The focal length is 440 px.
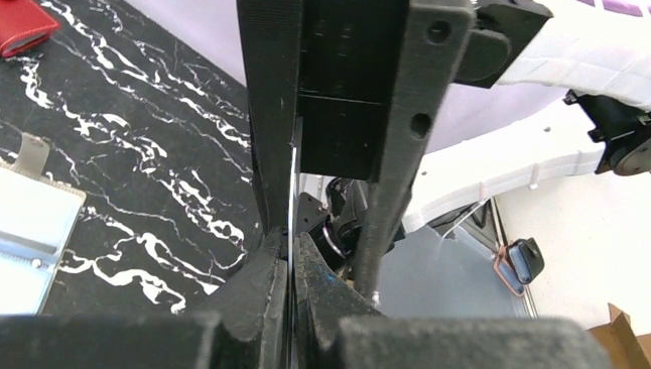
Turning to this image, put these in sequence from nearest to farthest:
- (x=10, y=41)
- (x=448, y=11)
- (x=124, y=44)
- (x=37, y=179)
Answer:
(x=448, y=11), (x=37, y=179), (x=10, y=41), (x=124, y=44)

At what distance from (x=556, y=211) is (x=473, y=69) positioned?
2.876 m

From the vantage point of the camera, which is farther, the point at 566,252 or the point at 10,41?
the point at 566,252

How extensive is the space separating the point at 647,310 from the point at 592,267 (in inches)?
13.50

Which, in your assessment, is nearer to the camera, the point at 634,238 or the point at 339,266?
the point at 339,266

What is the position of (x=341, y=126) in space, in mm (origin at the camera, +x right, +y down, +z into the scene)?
(6, -24, 182)

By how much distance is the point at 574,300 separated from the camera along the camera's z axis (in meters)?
2.353

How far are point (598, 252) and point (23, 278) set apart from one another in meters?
2.751

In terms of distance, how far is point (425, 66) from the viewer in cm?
15.1

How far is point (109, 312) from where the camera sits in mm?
341

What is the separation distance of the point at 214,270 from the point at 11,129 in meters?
0.227

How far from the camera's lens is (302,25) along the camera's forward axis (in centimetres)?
15.3

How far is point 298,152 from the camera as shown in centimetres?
16.5

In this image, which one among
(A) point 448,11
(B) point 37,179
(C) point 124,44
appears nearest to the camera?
(A) point 448,11

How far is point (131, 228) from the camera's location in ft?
1.308

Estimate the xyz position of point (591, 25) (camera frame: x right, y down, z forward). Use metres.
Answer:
(0.172, -0.103, 0.293)

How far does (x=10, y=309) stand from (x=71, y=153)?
6.49 inches

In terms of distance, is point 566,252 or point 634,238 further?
point 566,252

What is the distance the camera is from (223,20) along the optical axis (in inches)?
24.68

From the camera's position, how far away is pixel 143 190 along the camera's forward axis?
0.432 metres

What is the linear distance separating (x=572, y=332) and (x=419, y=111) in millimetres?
131

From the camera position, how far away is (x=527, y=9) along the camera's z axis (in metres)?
0.255

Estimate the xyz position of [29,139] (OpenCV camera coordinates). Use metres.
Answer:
(-0.239, -0.036, 0.335)
